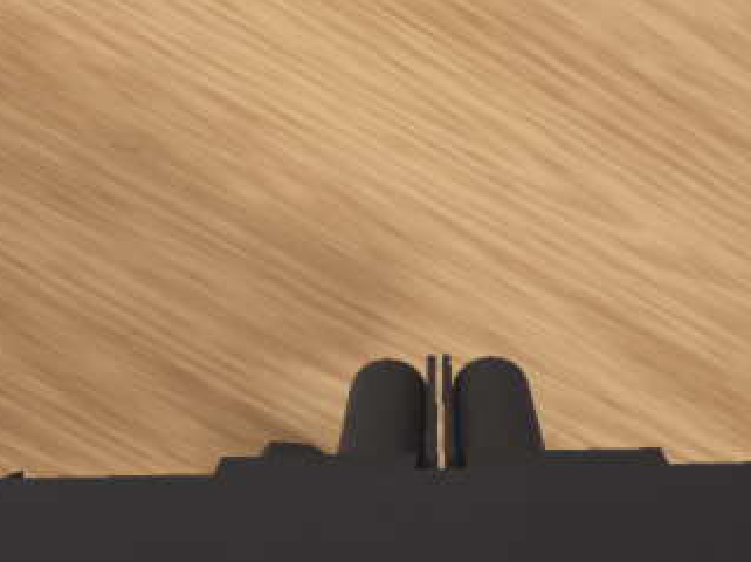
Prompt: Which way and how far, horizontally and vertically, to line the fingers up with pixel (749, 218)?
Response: Slide 6.8 cm right and 1.9 cm up.

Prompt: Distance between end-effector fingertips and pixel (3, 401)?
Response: My estimate: 8.8 cm.

